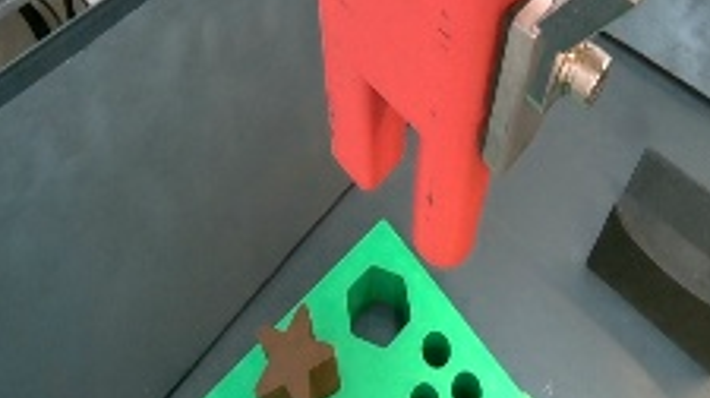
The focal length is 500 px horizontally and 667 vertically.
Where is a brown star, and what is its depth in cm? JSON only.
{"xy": [301, 371], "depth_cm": 31.8}
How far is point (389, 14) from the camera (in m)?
0.137
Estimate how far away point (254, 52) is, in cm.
44.5
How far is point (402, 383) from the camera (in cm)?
36.3
